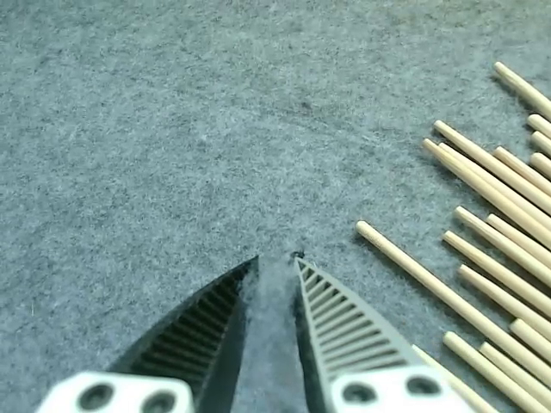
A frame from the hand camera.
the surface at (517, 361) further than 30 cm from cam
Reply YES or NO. NO
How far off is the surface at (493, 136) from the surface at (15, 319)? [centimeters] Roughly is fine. Around 25 cm.
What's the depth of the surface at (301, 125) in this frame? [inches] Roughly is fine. It's about 8 in away.
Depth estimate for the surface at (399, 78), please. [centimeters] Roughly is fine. Approximately 22 cm.
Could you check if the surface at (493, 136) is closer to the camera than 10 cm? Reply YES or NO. NO
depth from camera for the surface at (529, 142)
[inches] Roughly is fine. 7 in, roughly.
